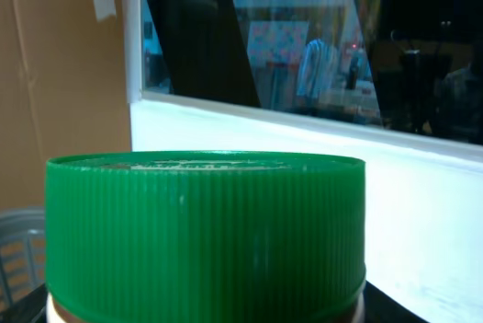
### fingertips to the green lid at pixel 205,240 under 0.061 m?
Yes

